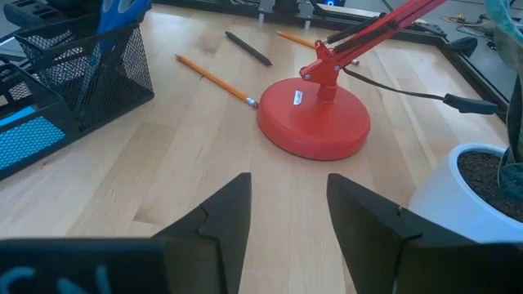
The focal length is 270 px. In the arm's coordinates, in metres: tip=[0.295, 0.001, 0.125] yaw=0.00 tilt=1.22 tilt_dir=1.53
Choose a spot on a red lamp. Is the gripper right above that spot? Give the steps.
Red lamp: pixel (315, 118)
Going straight down, the gripper lands: below the picture
Error right in the picture: about 0.066 m
Error up in the picture: about 0.202 m
Picture right, in the arm's axes = (cos(yaw), sin(yaw)) = (cos(0.00), sin(0.00)) = (1.000, 0.000)
Picture up, in the arm's axes = (-sin(yaw), cos(yaw)) = (0.000, 1.000)
Move = error right * picture right + error up * picture up = 0.066 * (1.000, 0.000) + 0.202 * (0.000, 1.000) = (0.066, 0.202) m
New position = tip + move = (0.295, 0.001) + (0.066, 0.202) = (0.361, 0.203) m
Length of the move = sqrt(0.066^2 + 0.202^2) = 0.213 m
Lined up (within 0.02 m)? 0.213 >= 0.02, so no
